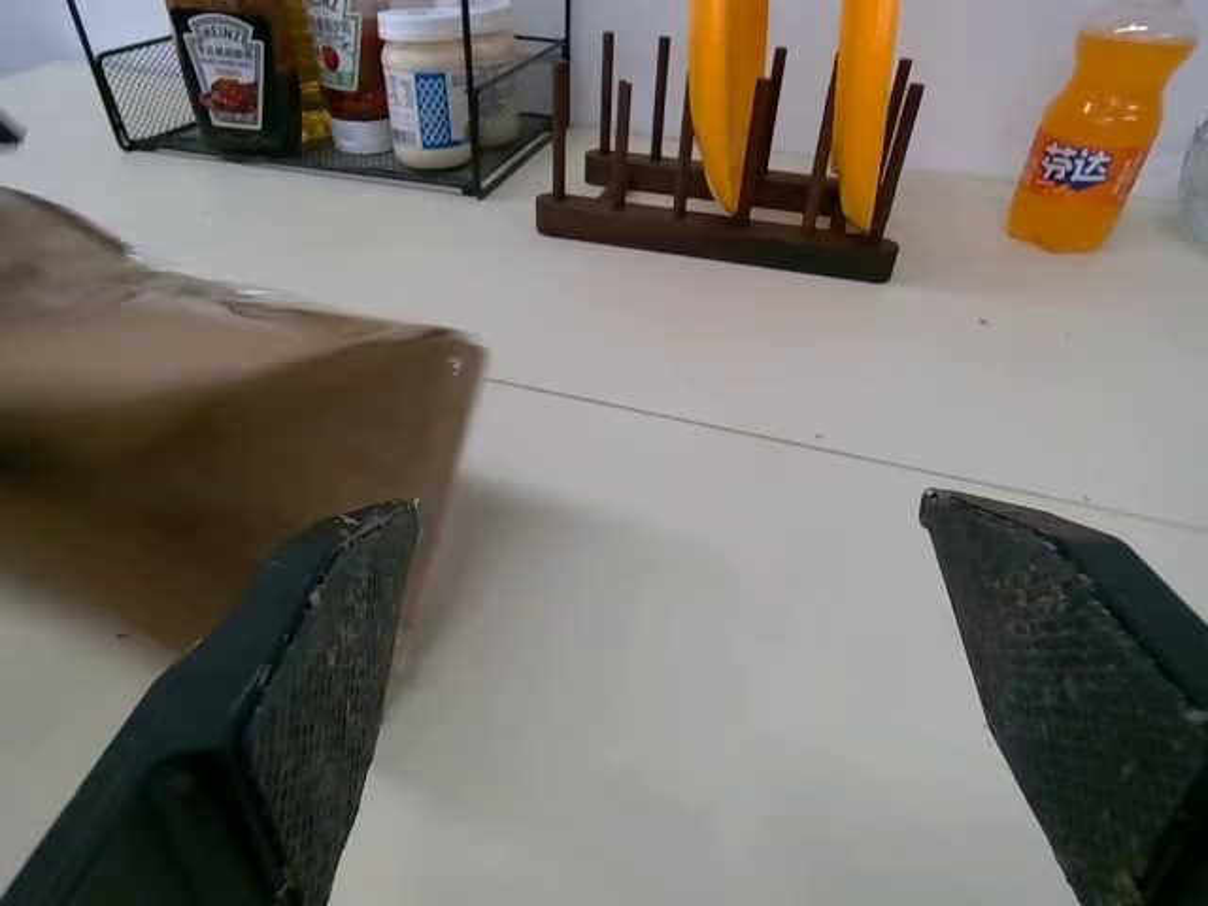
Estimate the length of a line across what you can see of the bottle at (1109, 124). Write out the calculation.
True size ≈ 5.8 cm
Edges: (1054, 100), (1152, 143)
Size in the image = √((1152 − 1054)² + (143 − 100)²) = 107 px
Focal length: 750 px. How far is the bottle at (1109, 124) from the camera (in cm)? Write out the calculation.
Distance from the camera = focal length × true size / size in the image = 750 × 5.8 / 107 = 40.7 cm
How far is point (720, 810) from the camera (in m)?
0.17
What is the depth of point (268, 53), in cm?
51.1
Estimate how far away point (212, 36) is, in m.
0.50
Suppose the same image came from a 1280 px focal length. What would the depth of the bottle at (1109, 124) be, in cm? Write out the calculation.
Distance from the camera = focal length × true size / size in the image = 1280 × 5.8 / 107 = 69.4 cm
